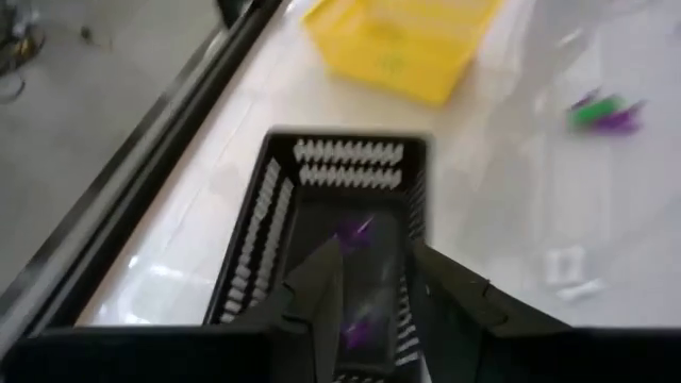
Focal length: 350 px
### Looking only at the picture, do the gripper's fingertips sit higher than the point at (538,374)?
yes

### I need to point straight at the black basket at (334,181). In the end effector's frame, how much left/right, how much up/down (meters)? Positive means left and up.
0.017, -0.024

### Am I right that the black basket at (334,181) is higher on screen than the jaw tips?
yes

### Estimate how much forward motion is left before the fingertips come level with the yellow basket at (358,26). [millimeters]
308

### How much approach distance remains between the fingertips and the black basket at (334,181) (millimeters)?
152

